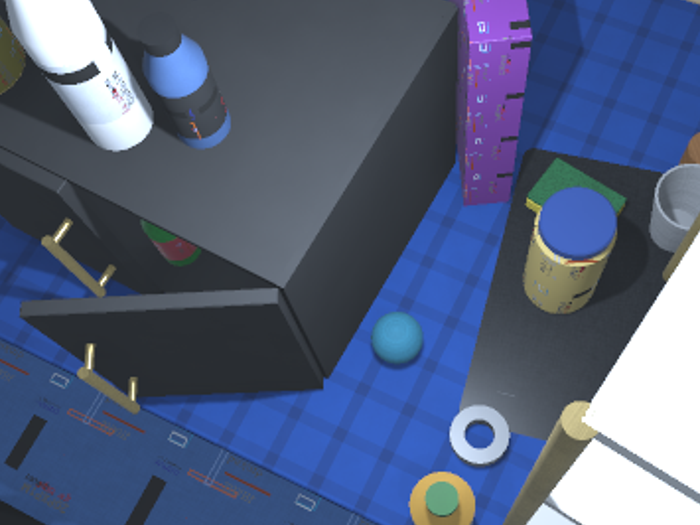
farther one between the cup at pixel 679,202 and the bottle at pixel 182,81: The cup.
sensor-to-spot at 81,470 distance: 169.8 centimeters.
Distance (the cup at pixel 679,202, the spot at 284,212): 48.7 centimeters.
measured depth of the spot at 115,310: 68.4 centimeters.
